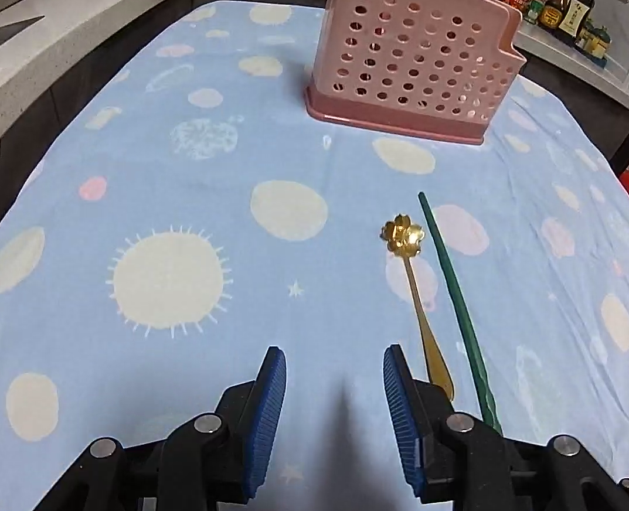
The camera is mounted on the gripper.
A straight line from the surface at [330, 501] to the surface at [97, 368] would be 4.9 inches long.
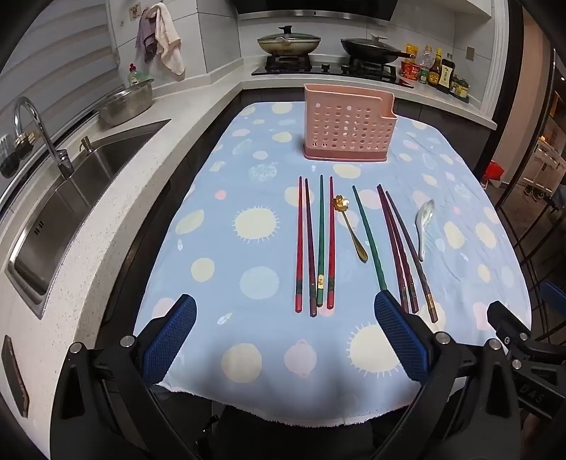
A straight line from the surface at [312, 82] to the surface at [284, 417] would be 38.0 inches long.
